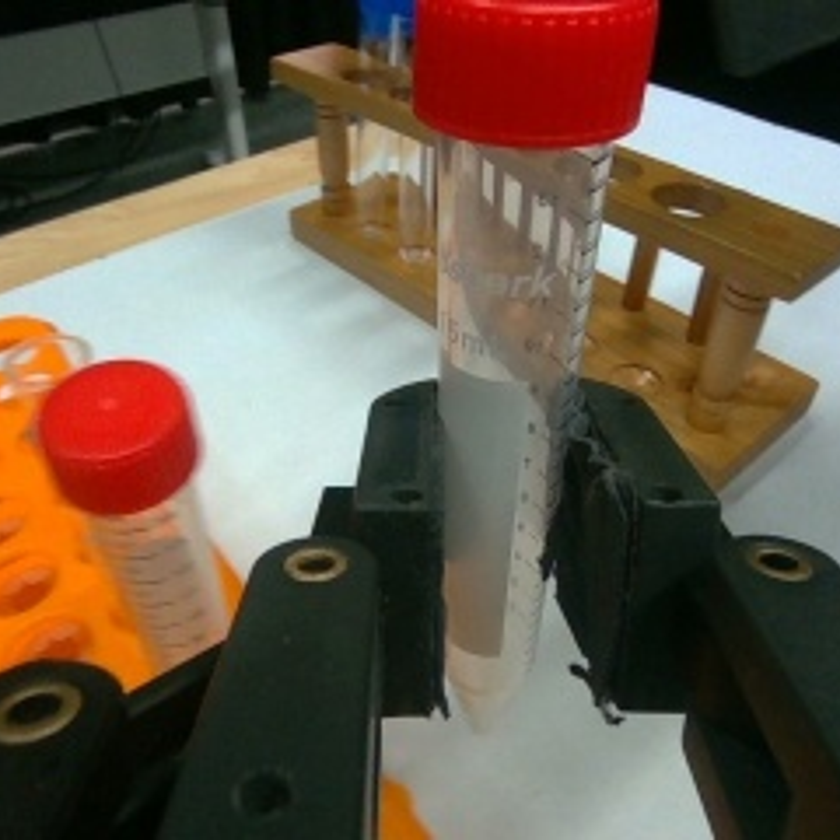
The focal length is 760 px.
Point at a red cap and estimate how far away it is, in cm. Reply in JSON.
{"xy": [530, 64], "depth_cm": 5.4}
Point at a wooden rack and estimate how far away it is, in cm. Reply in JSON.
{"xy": [726, 393], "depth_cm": 24.5}
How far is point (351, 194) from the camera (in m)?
0.37
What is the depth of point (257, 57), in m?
2.22
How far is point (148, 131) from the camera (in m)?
2.04
